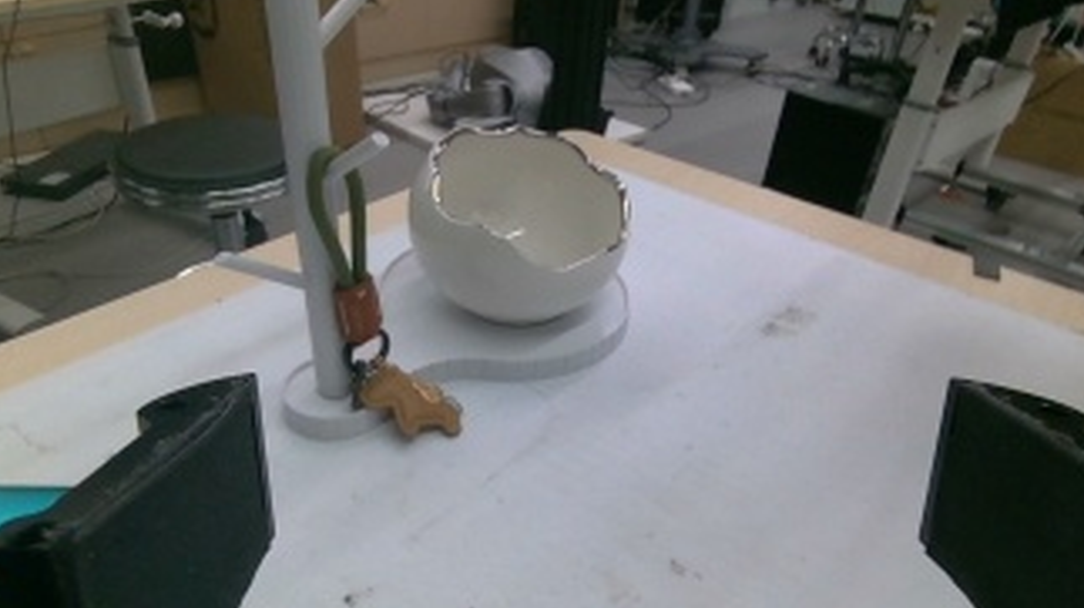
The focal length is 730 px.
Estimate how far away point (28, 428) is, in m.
0.38
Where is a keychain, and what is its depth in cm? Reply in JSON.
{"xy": [387, 391], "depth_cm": 38.8}
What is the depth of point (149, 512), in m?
0.06
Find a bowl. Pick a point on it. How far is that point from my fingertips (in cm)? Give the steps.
Where the fingertips would meet: pixel (586, 417), depth ≈ 11.4 cm
Bowl: pixel (521, 213), depth ≈ 48.8 cm
Ahead = object depth - fingertip depth = 48.8 - 11.4 = 37.4 cm
Right of the fingertips ≈ -1.1 cm
Down from the fingertips ≈ -11.2 cm
Straight-line distance = √(ahead² + right² + down²) = √(37.4² + (-1.1)² + (-11.2)²) = 39.1 cm
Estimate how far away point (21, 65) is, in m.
1.62
